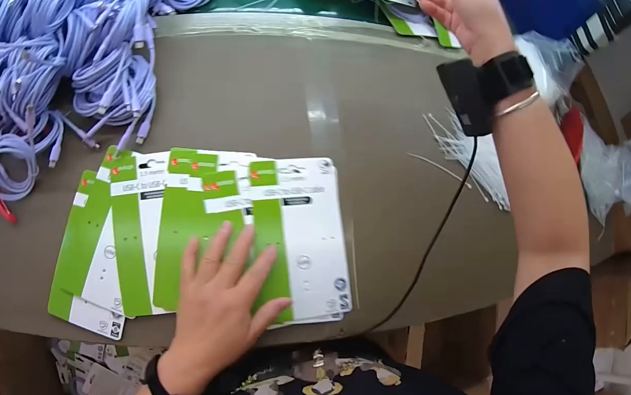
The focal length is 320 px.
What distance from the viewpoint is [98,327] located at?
270mm

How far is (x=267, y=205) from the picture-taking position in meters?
0.35

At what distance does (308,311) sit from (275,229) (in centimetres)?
9.8

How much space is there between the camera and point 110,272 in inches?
11.30

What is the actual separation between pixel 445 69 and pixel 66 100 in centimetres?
43.6

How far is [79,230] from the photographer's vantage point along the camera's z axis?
286 millimetres

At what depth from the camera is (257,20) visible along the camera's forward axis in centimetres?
41.8

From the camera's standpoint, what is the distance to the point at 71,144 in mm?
310

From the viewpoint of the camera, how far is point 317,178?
37.4 centimetres

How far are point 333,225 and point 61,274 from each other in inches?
12.72

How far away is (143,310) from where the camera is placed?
0.29m

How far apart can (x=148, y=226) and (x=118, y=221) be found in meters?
0.04

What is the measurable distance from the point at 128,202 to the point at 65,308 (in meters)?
0.15

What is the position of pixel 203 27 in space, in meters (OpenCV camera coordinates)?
(-0.151, -0.249, 0.396)

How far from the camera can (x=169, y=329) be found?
0.30 metres

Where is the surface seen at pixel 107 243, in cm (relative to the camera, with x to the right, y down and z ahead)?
(-22.4, 5.1, 29.2)

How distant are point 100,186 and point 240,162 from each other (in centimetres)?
16.7

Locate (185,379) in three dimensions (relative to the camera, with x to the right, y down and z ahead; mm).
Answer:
(-113, 170, 243)
